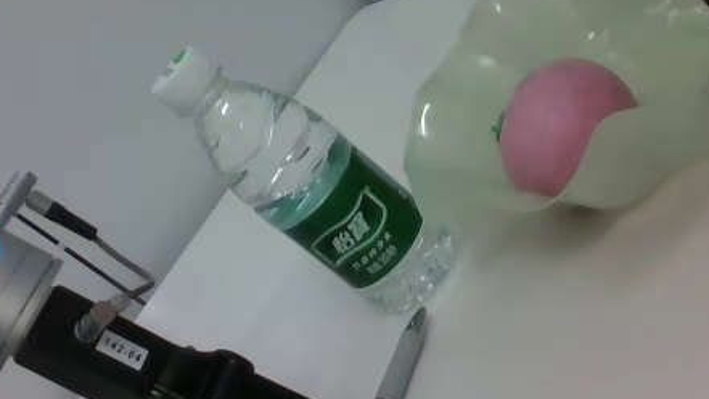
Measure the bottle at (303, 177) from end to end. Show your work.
Actual span ≈ 17.9 cm
Edge pixels: (169, 65), (434, 286)
Span in the image = √((434 - 169)² + (286 - 65)²) = 345 px
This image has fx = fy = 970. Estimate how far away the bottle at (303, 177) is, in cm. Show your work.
Distance = focal length × actual span / span in the image = 970 × 17.9 / 345 = 50.3 cm
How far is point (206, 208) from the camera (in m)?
0.937
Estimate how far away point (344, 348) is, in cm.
54.6
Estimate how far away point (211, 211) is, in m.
0.939
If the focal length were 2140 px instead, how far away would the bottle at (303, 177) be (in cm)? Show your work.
Distance = focal length × actual span / span in the image = 2140 × 17.9 / 345 = 111.0 cm
